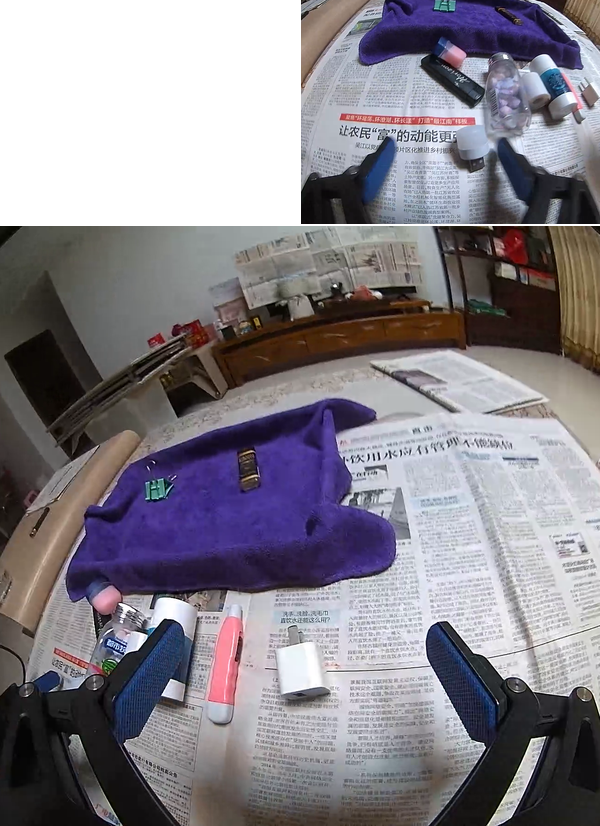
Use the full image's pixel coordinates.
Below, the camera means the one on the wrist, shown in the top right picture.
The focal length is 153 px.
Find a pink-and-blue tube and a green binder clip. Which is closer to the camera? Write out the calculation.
Pink-and-blue tube: at (450, 51), depth ≈ 15.6 cm
Green binder clip: at (445, 5), depth ≈ 26.4 cm
Compare the depths: 15.6 < 26.4
Closer: pink-and-blue tube
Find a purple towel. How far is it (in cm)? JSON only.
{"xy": [473, 25], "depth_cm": 17.2}
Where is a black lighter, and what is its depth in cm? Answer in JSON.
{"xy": [452, 80], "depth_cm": 15.2}
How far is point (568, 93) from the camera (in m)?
0.122
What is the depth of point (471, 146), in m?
0.104
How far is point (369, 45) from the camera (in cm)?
16.8
